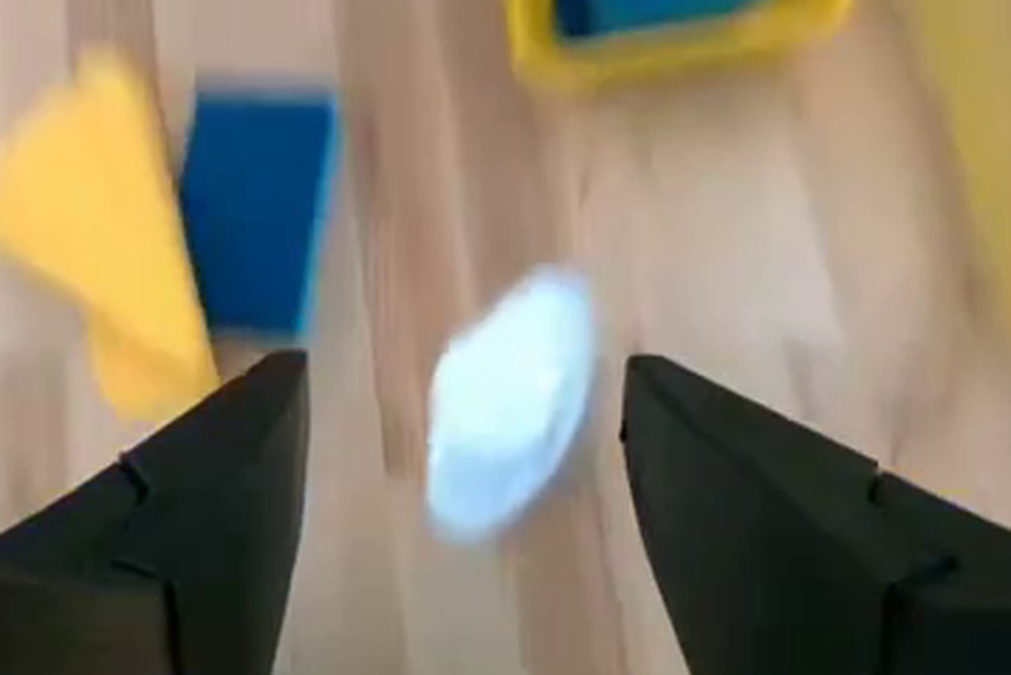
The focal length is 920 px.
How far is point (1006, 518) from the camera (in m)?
0.312
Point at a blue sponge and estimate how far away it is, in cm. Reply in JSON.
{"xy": [264, 134], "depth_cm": 39.5}
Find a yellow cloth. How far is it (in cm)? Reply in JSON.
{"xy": [72, 204], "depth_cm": 39.9}
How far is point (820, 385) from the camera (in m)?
0.335
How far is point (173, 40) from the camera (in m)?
0.433
